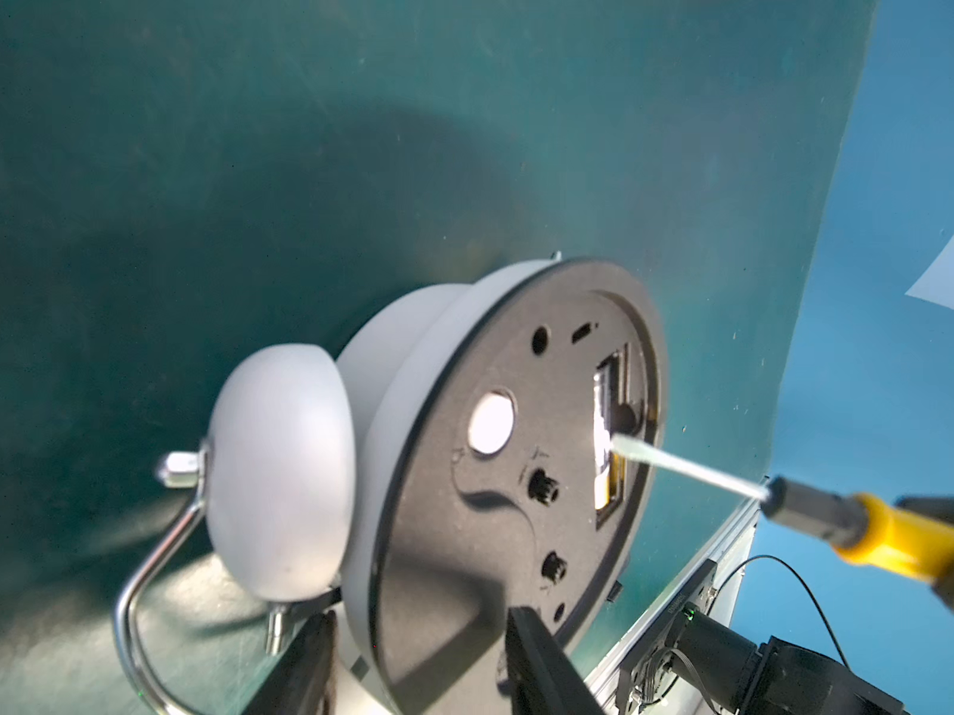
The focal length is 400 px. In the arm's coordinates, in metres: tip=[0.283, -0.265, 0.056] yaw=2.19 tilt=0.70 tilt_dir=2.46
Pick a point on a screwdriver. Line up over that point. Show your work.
Screwdriver: at (888, 537)
Spot straight below the gripper: (426, 610)
Error right in the image ≈ 0.104 m
Error up in the image ≈ 0.008 m
Image right, in the arm's axes = (cos(yaw), sin(yaw)) = (cos(2.19), sin(2.19)) = (-0.580, 0.814)
Image up, in the arm's axes = (-sin(yaw), cos(yaw)) = (-0.814, -0.580)
Move = error right × image right + error up × image up = 0.104 × (-0.580, 0.814) + 0.008 × (-0.814, -0.580) = (-0.067, 0.080) m
Goal = tip + move = (0.283, -0.265) + (-0.067, 0.080) = (0.216, -0.185) m
Distance to move = √((-0.067)² + 0.080²) = 0.104 m
Lined up already (within 0.02 m)? 0.104 ≥ 0.02, so no
